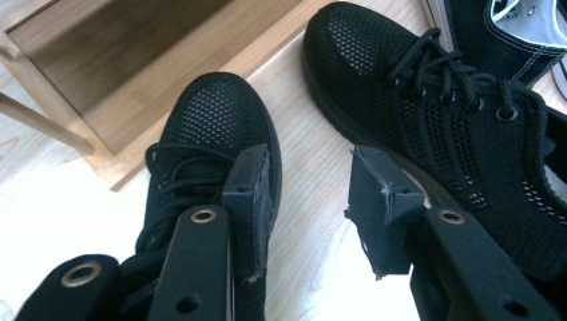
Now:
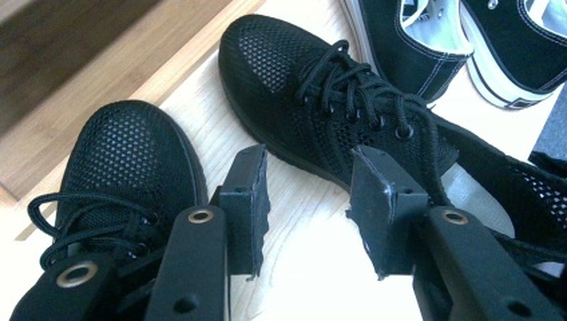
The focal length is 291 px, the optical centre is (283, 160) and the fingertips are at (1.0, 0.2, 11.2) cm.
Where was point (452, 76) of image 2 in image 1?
[546, 71]
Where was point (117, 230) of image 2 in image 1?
[215, 182]
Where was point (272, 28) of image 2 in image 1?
[361, 15]
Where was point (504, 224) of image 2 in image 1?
out of view
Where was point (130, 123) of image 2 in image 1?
[221, 93]
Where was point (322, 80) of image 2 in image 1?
[415, 64]
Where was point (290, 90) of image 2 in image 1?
[381, 72]
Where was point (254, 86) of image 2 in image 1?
[340, 68]
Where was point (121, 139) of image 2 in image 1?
[213, 107]
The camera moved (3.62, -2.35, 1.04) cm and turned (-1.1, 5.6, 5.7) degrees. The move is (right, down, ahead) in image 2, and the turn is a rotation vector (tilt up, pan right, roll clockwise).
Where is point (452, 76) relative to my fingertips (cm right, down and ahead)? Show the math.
Same point in image 1: (546, 71)
Lens distortion: small
Without the rotation = (546, 71) rotated by (1.1, -5.6, -5.7) degrees = (491, 49)
Parallax in x = 491 − 452 = 39 px
Pixels from centre = 491 − 283 = 208 px
Depth = (focal length × move right − pixels from centre × move ahead) / parallax = (291 × 3.62 − 208 × 1.04) / 39 = (1053.42 − 216.32) / 39 = 837.1 / 39 = 21.5 cm
Right of the camera = (x − centre x) × depth / focal length = (452 − 283) × 21.5 / 291 = 12.5 cm
Down from the camera = (y − centre y) × depth / focal length = (76 − 160) × 21.5 / 291 = -6.2 cm
Offset = (right, down, depth) − fingertips = (12.5, -6.2, 21.5) − (1.0, 0.2, 11.2) = (11.5, -6.4, 10.3) cm
Between the fingers? no
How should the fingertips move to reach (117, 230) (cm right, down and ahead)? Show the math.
Same point in image 1: (215, 182)
Lens distortion: small
Without the rotation = (215, 182) rotated by (1.1, -5.6, -5.7) degrees = (187, 185)
Parallax in x = 187 − 117 = 70 px
Pixels from centre = 187 − 283 = -96 px
Depth = (focal length × move right − pixels from centre × move ahead) / parallax = (291 × 3.62 − (-96) × 1.04) / 70 = (1053.42 − (-99.84)) / 70 = 1153.26 / 70 = 16.5 cm
Right of the camera ≈ -9.6 cm
Down from the camera ≈ 4.0 cm
Offset = (right, down, depth) − fingertips = (-9.6, 4.0, 16.5) − (1.0, 0.2, 11.2) = (-10.6, 3.8, 5.3) cm
Between the fingers? no
